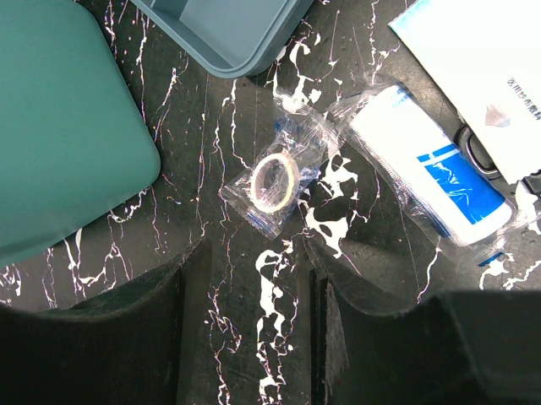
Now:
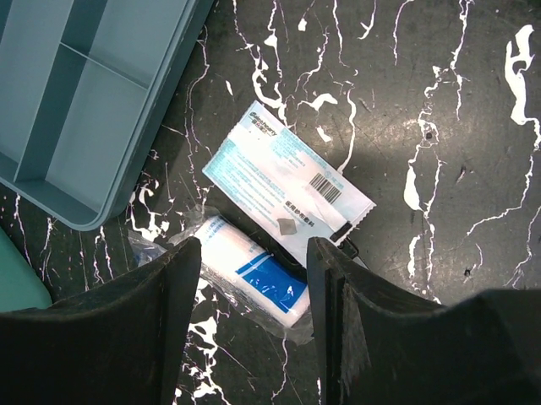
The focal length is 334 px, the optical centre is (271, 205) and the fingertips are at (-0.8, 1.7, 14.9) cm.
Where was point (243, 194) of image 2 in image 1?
[442, 61]
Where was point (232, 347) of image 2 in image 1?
[360, 257]
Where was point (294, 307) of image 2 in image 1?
[484, 221]
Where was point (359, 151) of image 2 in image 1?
out of view
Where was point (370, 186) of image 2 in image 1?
out of view
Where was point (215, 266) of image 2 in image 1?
[381, 150]
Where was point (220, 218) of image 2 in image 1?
[403, 90]
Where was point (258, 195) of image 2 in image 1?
[466, 64]
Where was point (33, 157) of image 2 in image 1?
out of view
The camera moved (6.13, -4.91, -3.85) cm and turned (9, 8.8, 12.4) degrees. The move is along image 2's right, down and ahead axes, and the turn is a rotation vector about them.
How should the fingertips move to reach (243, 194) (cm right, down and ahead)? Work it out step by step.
Same point in image 1: (442, 61)
Lens distortion: small
With the camera's turn undone = (442, 61) rotated by (-9, -8.8, -12.4) degrees = (349, 101)
Parallax in x = 349 - 243 = 106 px
Pixels from centre = 349 - 271 = 78 px
Depth = (focal length * move right - pixels from centre * move ahead) / parallax = (334 * 6.13 - 78 * (-3.85)) / 106 = (2047.42 - (-300.3)) / 106 = 2347.72 / 106 = 22.1 cm
Right of the camera = (x - centre x) * depth / focal length = (243 - 271) * 22.1 / 334 = -1.9 cm
Down from the camera = (y - centre y) * depth / focal length = (194 - 205) * 22.1 / 334 = -0.7 cm
Offset = (right, down, depth) - fingertips = (-1.9, -0.7, 22.1) - (-0.8, 1.7, 14.9) = (-1.1, -2.4, 7.2) cm
Between the fingers? no
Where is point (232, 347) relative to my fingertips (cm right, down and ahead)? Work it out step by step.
Same point in image 1: (360, 257)
Lens distortion: small
With the camera's turn undone = (360, 257) rotated by (-9, -8.8, -12.4) degrees = (324, 294)
Parallax in x = 324 - 232 = 92 px
Pixels from centre = 324 - 271 = 53 px
Depth = (focal length * move right - pixels from centre * move ahead) / parallax = (334 * 6.13 - 53 * (-3.85)) / 92 = (2047.42 - (-204.05)) / 92 = 2251.47 / 92 = 24.5 cm
Right of the camera = (x - centre x) * depth / focal length = (232 - 271) * 24.5 / 334 = -2.9 cm
Down from the camera = (y - centre y) * depth / focal length = (347 - 205) * 24.5 / 334 = 10.4 cm
Offset = (right, down, depth) - fingertips = (-2.9, 10.4, 24.5) - (-0.8, 1.7, 14.9) = (-2.1, 8.7, 9.6) cm
Between the fingers? no
